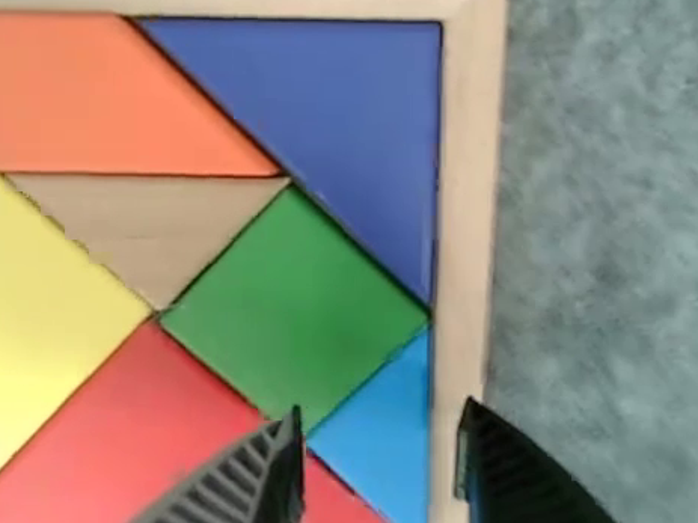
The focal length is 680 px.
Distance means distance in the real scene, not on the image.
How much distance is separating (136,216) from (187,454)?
2.12 inches

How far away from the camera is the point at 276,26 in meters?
0.115

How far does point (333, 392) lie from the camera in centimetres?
13.9

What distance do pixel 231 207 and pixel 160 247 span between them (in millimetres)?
16

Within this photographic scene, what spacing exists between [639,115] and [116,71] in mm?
91

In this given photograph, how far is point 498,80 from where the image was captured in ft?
0.383

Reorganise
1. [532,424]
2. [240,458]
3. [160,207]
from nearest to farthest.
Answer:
[240,458]
[160,207]
[532,424]

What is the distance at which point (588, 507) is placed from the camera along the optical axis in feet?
0.292

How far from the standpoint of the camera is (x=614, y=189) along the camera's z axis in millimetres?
125

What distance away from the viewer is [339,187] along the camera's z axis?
12.4 cm

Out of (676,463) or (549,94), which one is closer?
(549,94)

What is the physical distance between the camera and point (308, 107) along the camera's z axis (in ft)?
0.391

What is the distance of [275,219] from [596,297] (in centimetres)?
6.4

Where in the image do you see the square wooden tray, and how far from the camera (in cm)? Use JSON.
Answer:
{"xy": [474, 154], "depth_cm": 12.1}

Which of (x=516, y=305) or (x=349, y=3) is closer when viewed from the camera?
(x=349, y=3)

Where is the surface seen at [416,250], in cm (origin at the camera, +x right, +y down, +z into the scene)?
(1.3, -0.2, 12.9)

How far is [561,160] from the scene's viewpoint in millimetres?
123

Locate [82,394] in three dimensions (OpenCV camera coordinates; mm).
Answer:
(-55, 27, 142)
